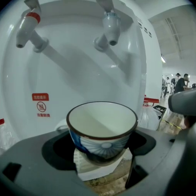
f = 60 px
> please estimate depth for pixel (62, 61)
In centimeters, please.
7.5 centimeters
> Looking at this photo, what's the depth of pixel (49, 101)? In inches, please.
3.2 inches
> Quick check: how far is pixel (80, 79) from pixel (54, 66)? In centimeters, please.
4.8 centimeters
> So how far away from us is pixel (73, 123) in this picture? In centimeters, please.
6.3 centimeters
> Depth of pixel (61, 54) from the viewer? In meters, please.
0.070 meters
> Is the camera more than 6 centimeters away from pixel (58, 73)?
yep
